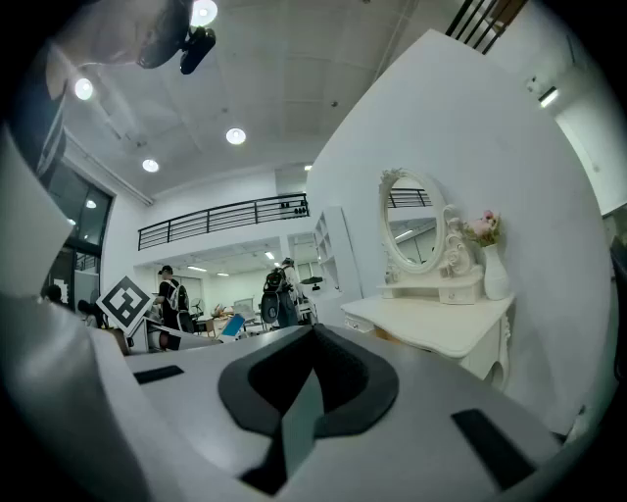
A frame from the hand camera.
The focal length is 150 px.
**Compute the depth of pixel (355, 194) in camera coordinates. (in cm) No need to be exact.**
150 centimetres

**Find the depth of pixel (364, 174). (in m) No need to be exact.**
1.24 metres

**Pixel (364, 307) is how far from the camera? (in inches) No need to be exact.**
36 inches

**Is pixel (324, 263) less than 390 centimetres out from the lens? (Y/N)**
Y

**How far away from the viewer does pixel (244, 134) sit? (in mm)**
3301 millimetres

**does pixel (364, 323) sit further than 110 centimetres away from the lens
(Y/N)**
N

